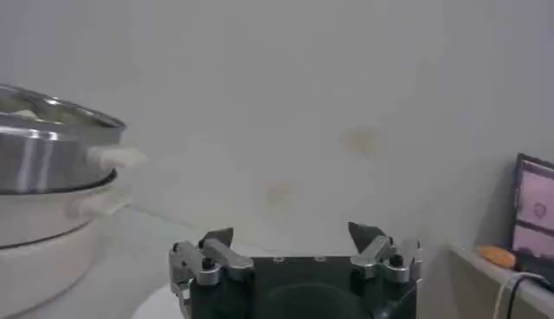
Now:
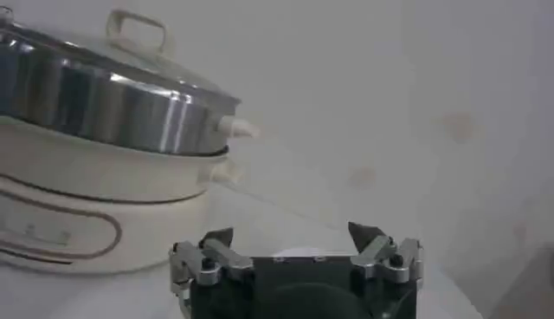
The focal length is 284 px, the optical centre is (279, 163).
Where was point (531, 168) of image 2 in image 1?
[429, 178]
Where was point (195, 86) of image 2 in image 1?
[58, 122]
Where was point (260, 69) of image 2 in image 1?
[177, 90]
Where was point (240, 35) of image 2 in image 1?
[154, 56]
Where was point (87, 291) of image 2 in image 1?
out of view
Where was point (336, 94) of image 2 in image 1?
[252, 114]
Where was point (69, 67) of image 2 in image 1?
out of view
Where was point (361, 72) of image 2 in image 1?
[274, 93]
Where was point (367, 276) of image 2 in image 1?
on the gripper
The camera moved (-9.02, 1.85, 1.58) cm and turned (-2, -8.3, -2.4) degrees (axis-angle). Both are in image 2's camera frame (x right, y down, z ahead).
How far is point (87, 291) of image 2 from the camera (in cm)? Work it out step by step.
Match in image 1: out of view, so can't triangulate
Depth ~ 28.1 cm
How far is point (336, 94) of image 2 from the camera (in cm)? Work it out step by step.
Match in image 1: (252, 114)
Lens distortion: small
With the camera's turn undone = (252, 114) rotated by (2, 8.3, 2.4) degrees = (295, 104)
Disparity in x = 295 - 336 = -41 px
Pixels from centre = 295 - 279 = 16 px
Depth = (focal length * move right - pixels from centre * move ahead) / disparity = (284 * (-9.02) - 16 * 1.58) / (-41) = (-2561.68 - 25.28) / (-41) = -2586.96 / (-41) = 63.1 cm
